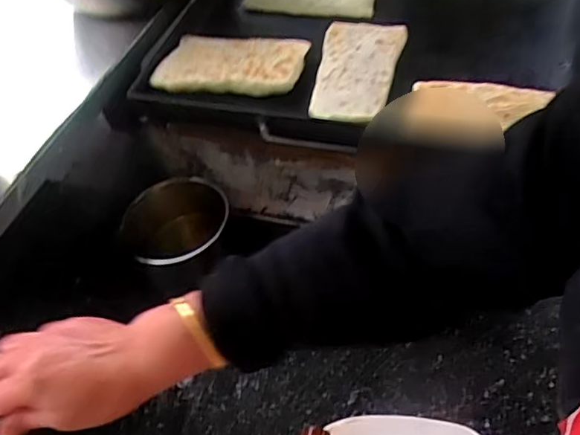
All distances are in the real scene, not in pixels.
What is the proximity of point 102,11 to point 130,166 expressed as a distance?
261 millimetres

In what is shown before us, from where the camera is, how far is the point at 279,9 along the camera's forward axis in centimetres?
78.4

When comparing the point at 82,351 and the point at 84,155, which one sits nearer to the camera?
the point at 82,351

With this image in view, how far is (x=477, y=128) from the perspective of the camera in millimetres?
546

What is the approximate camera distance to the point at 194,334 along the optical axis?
38.6 centimetres

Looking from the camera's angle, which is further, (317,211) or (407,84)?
(317,211)

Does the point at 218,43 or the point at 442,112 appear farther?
the point at 218,43

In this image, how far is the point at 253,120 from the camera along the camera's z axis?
617 millimetres

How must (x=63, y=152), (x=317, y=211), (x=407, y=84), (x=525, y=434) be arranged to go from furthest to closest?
(x=63, y=152), (x=317, y=211), (x=407, y=84), (x=525, y=434)

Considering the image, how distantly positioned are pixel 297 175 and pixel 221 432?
1.003 feet

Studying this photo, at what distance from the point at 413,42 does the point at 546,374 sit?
0.407m

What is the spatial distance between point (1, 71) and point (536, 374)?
932 millimetres

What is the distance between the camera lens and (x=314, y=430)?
0.541m

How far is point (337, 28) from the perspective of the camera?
2.276ft

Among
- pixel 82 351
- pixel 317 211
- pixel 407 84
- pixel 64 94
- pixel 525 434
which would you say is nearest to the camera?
pixel 82 351

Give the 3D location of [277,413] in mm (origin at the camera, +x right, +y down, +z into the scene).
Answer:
(-13, 217, 599)

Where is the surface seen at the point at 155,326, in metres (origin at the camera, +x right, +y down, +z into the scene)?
(-0.095, 0.077, 0.394)

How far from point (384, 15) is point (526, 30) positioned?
0.204 metres

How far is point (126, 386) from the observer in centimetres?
38.6

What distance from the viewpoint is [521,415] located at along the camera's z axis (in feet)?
1.803

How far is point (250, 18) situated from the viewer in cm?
82.6

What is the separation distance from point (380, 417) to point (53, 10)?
0.715 metres

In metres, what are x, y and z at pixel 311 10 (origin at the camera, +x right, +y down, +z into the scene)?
(0.031, -0.279, 0.762)
